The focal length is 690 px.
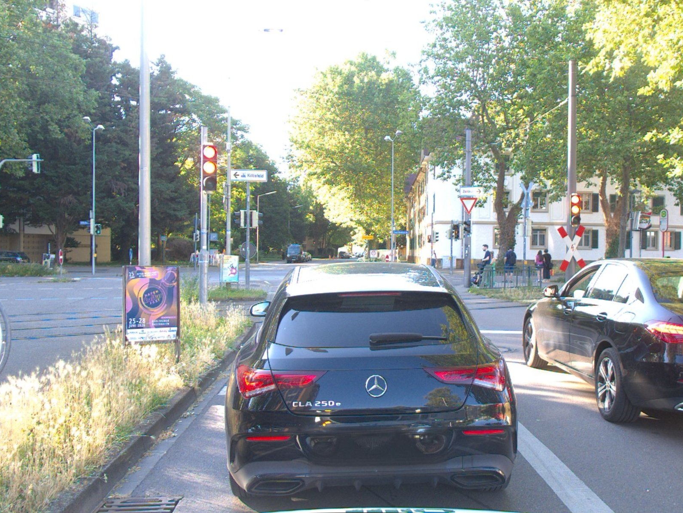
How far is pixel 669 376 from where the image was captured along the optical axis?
211 inches

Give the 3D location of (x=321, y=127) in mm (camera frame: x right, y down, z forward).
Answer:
(-1842, -11233, 62853)

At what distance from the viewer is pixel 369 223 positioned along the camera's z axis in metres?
62.4

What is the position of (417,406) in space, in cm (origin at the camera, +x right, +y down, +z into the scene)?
(39, 73, 349)

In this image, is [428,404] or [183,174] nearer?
[428,404]

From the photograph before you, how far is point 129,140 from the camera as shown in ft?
187

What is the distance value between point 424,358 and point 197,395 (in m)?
4.31

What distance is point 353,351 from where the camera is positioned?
3686mm

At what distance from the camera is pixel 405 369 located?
3.55m

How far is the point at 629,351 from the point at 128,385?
435 cm

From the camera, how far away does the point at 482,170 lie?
4728cm

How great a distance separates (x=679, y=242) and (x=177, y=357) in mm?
61557

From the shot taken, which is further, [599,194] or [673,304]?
[599,194]

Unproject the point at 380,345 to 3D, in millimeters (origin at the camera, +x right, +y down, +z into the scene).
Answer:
(209, 455, 3720)

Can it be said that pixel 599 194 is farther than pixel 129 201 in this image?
No

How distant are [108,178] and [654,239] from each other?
46791 millimetres

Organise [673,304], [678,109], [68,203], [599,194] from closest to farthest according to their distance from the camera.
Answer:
[673,304], [678,109], [599,194], [68,203]

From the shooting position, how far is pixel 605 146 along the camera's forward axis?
31666 millimetres

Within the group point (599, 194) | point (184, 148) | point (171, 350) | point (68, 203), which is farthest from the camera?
point (184, 148)

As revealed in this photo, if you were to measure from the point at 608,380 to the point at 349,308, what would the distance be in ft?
11.2

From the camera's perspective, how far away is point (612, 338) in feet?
20.1

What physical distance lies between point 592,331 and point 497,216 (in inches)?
1602

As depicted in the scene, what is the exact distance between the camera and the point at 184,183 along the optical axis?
6186 cm
